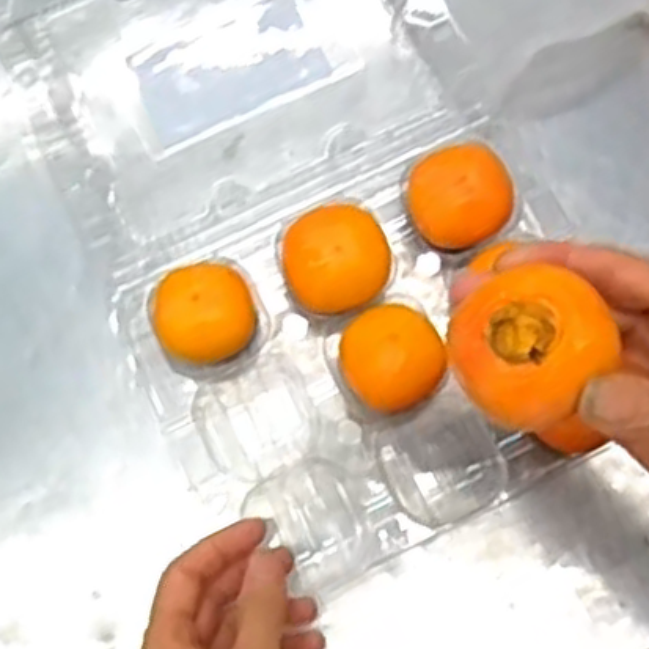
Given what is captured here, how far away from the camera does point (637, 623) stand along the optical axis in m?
0.485

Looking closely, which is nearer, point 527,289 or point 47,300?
point 527,289

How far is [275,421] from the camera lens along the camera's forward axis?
0.501 m

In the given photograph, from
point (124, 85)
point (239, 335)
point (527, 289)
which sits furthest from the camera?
point (124, 85)

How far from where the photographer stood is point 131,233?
1.708 feet

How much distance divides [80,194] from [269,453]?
16.8cm

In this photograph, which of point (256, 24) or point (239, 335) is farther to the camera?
point (256, 24)

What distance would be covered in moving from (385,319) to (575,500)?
0.130 metres

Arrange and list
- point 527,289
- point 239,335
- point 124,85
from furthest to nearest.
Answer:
point 124,85 → point 239,335 → point 527,289

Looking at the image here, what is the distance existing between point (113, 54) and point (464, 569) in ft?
1.068

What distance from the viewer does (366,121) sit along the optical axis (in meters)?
0.532

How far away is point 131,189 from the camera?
1.724ft

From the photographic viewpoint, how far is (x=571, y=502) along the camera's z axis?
49.6 centimetres

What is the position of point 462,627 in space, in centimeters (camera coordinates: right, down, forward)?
(6.5, 14.3, 48.9)

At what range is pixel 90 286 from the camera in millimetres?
513

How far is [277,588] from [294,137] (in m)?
0.237

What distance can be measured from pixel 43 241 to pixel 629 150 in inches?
12.26

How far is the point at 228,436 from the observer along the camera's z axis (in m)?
0.497

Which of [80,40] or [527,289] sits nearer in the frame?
[527,289]

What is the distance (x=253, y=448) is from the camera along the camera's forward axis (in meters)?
0.499

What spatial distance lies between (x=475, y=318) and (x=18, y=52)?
0.334 metres

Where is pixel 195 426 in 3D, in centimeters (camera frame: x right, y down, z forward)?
(-6.2, 4.9, 48.8)

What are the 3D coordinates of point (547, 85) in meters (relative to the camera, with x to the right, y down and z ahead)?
(0.121, -0.130, 0.540)
